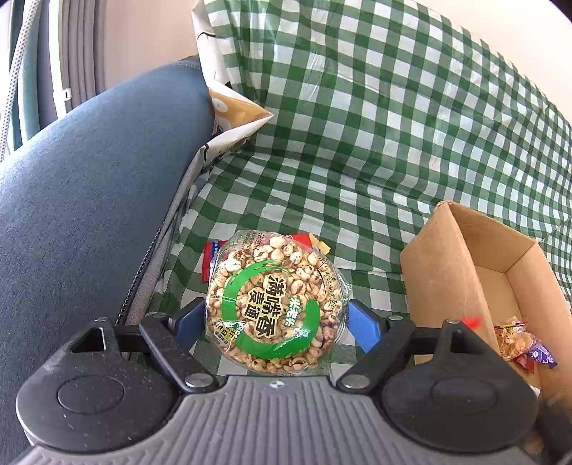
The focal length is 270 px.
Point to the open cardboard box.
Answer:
[479, 271]

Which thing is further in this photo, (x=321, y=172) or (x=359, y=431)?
(x=321, y=172)

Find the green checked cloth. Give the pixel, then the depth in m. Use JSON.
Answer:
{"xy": [357, 125], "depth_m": 0.436}

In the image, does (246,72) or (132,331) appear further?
(246,72)

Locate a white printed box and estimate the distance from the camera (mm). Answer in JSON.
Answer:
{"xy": [228, 121], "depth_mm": 397}

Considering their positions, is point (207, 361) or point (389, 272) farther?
point (389, 272)

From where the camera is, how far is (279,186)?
45.9 centimetres

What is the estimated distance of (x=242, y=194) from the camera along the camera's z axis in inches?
16.11

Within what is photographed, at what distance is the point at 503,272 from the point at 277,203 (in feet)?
1.574

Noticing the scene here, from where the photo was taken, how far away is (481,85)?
386 mm

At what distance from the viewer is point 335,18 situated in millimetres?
362

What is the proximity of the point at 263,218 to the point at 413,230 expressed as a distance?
0.287 meters

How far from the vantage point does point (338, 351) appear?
28.1 cm

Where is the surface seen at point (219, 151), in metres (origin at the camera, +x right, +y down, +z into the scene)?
(-0.094, -0.140, 0.400)

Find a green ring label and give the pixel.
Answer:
(273, 304)

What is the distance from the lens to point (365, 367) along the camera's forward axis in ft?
0.215

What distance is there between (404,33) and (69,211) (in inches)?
23.61

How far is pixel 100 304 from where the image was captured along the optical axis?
0.176 m

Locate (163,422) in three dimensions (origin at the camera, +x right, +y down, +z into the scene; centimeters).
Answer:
(-2.5, 4.0, 4.3)

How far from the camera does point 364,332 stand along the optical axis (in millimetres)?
111

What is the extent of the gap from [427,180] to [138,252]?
536 mm
